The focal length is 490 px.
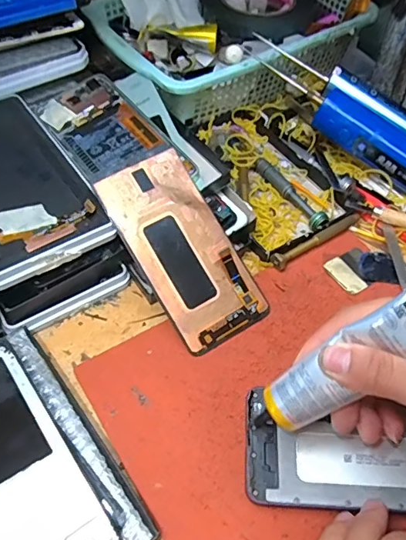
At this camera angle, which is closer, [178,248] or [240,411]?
[240,411]

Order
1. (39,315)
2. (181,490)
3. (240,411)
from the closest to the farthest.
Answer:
(181,490), (240,411), (39,315)

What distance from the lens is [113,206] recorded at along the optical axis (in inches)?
13.81

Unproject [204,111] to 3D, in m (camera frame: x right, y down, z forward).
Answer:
(0.002, -0.151, 0.471)

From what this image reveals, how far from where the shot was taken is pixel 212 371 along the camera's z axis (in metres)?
0.333

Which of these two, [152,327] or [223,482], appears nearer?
[223,482]

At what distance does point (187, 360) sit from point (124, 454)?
0.246 ft

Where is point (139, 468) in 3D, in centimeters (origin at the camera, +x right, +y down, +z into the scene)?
(-3.9, 12.2, 29.4)

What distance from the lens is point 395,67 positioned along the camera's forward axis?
18.23 inches

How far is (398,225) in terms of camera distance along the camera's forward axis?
0.402 metres

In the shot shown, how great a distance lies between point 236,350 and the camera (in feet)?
1.126

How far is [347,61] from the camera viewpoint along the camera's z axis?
2.500ft

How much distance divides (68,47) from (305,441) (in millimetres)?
381

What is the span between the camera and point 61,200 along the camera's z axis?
1.201 feet

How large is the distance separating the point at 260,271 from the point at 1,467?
0.247 metres

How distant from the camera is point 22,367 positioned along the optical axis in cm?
31.4

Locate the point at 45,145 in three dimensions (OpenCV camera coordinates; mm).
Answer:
(-126, -100, 395)

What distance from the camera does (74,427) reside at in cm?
30.1

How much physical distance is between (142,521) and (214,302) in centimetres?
15.1

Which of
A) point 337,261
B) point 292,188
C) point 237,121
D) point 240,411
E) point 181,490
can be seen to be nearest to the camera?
point 181,490

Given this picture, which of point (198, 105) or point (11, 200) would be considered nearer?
point (11, 200)

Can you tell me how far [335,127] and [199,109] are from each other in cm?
13.0

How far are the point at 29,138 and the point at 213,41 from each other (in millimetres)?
206
